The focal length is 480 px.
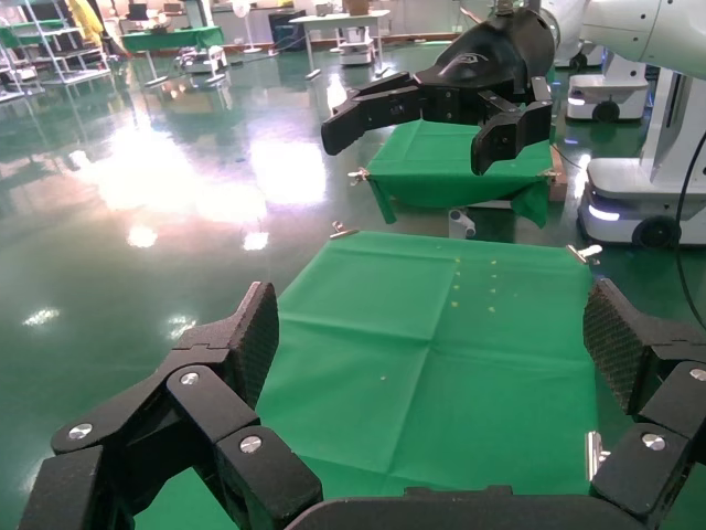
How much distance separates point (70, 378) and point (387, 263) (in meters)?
1.343

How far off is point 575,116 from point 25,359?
11.526 feet

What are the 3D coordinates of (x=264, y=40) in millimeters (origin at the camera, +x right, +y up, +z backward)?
(-1090, 2794, -6115)

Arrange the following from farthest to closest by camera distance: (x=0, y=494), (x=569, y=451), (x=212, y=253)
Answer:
(x=212, y=253), (x=0, y=494), (x=569, y=451)

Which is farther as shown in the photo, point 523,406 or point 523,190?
point 523,190

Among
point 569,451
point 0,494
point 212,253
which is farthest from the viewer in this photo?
point 212,253

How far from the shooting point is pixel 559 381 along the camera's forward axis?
69.7cm

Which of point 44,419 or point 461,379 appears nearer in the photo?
point 461,379

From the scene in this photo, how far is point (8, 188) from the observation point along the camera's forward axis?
3.089m

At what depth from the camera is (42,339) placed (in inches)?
75.29

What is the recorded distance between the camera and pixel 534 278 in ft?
3.024

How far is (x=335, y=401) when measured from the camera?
2.294 ft

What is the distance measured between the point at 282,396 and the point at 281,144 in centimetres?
305.7

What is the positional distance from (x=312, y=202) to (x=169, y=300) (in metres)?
1.003

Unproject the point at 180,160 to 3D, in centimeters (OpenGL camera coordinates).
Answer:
(-114.8, 69.8, -334.6)

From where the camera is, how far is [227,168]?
125.98 inches

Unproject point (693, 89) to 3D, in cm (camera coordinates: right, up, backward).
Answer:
(117.1, 60.4, -154.2)

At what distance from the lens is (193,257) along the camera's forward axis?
2.338 meters

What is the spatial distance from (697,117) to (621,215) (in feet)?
1.508

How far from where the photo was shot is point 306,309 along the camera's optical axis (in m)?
0.872

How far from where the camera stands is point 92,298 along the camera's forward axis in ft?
6.945

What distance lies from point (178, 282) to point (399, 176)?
122.9cm

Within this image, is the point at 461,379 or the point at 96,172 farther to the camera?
the point at 96,172
